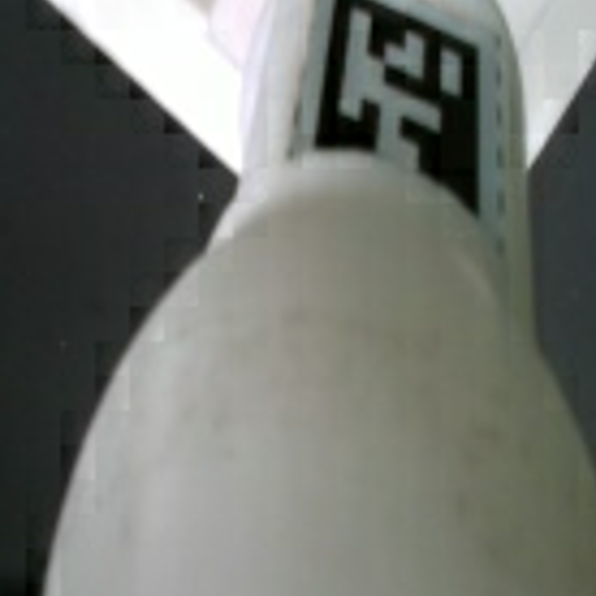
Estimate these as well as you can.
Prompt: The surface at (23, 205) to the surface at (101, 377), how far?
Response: 0.051 m

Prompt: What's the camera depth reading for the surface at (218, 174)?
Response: 0.231 m

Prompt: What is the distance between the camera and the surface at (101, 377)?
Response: 0.267 m

